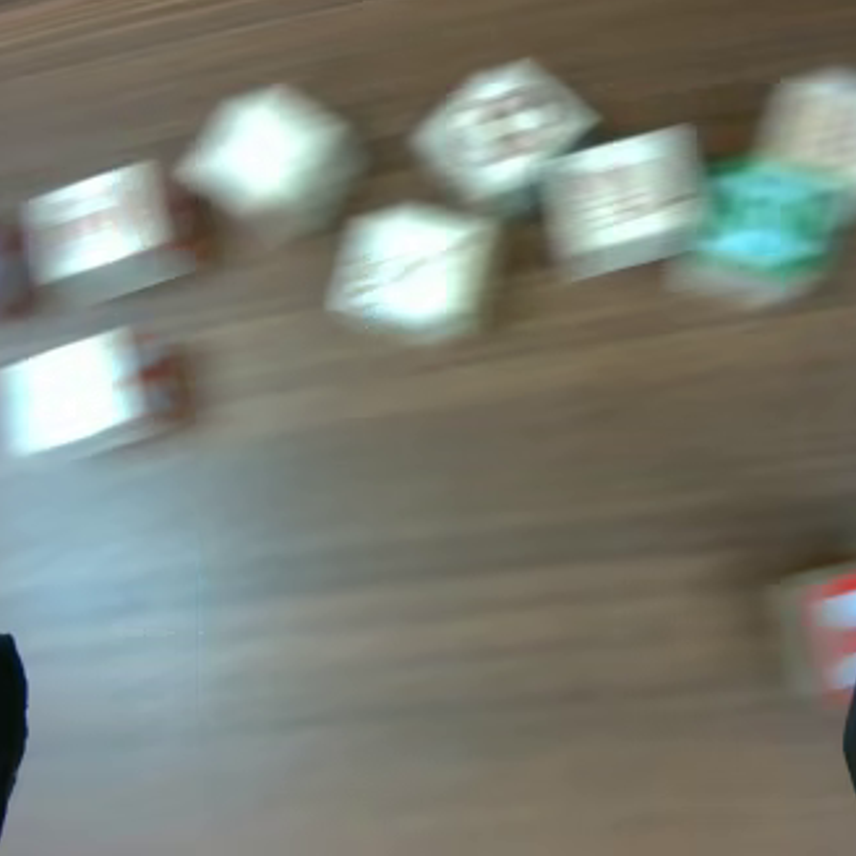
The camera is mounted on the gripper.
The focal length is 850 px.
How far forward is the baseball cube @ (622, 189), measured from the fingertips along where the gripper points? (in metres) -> 0.169 m.
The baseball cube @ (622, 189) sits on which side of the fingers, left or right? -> Right.
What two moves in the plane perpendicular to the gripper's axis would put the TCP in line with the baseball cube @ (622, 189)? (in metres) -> Right: 0.051 m / up: 0.022 m.
